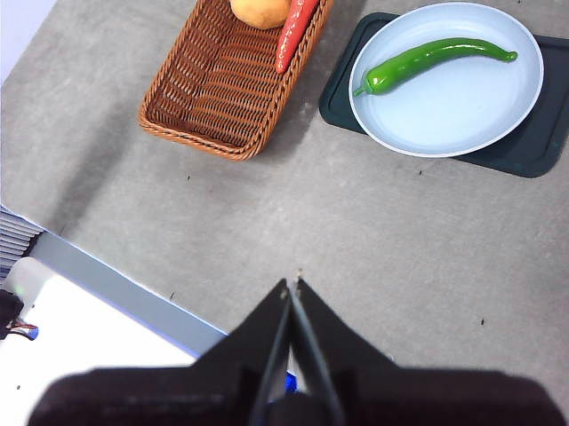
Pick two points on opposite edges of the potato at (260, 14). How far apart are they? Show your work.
Actual size: about 7.1 cm
Opposite edges: (235, 14), (287, 14)
Size in the image = 287 - 235 = 52 px
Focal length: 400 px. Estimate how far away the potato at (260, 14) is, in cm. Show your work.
Distance = focal length * actual size / size in the image = 400 * 7.1 / 52 = 54.6 cm
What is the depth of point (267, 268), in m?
0.467
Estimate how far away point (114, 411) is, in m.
0.053
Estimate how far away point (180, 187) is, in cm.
54.4
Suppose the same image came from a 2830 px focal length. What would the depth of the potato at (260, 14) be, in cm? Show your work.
Distance = focal length * actual size / size in the image = 2830 * 7.1 / 52 = 386.4 cm
